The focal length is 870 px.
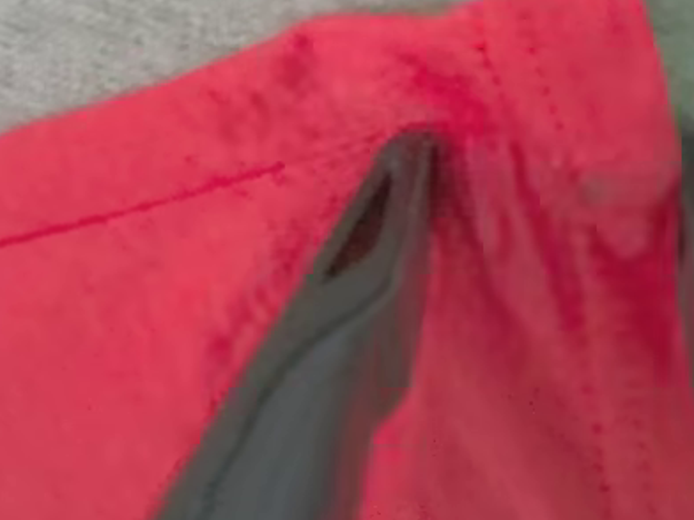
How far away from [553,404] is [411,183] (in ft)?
0.108

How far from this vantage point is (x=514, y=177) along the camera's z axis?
0.095 metres

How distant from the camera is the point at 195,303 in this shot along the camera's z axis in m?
0.118

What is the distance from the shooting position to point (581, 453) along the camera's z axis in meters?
0.105

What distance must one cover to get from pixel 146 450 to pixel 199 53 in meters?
0.056

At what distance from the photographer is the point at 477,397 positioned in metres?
0.108

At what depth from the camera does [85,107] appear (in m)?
0.112

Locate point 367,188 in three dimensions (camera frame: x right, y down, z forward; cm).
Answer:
(0.2, -0.8, 9.3)

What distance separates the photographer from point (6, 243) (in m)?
0.127

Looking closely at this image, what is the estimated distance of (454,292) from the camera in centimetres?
10.5

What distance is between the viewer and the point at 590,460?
4.12 inches

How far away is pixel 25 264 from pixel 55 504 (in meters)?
0.036

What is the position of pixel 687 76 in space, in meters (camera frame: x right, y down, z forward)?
(0.034, -0.018, 0.081)

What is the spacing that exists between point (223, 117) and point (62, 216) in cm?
2.8

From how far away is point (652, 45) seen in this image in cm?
7.9

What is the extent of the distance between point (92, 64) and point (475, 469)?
67 millimetres

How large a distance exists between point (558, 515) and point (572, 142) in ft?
0.155

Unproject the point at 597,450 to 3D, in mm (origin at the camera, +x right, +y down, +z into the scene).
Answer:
(29, 23, 104)
